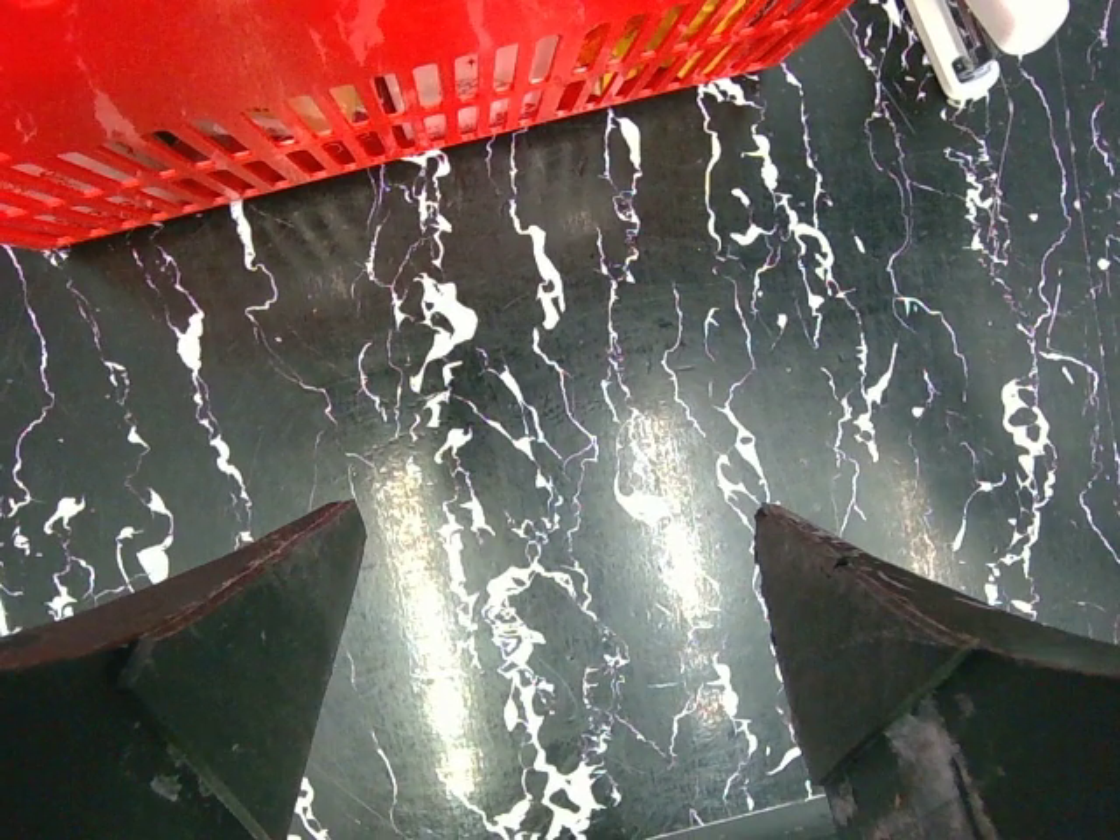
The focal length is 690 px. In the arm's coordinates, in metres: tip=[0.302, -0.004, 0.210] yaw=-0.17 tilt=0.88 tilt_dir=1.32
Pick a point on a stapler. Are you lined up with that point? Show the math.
Stapler: at (966, 34)
Going straight down, the gripper lands at: (521, 467)
Error right in the picture ≈ 0.227 m
Error up in the picture ≈ 0.226 m
Picture right, in the arm's axes = (cos(yaw), sin(yaw)) = (cos(-0.17), sin(-0.17)) = (0.986, -0.169)
Picture up, in the arm's axes = (-sin(yaw), cos(yaw)) = (0.169, 0.986)
Move = error right × picture right + error up × picture up = 0.227 × (0.986, -0.169) + 0.226 × (0.169, 0.986) = (0.262, 0.184) m
New position = tip + move = (0.302, -0.004) + (0.262, 0.184) = (0.564, 0.180) m
Length of the move = √(0.262² + 0.184²) = 0.320 m
Lined up (within 0.02 m)? 0.320 ≥ 0.02, so no
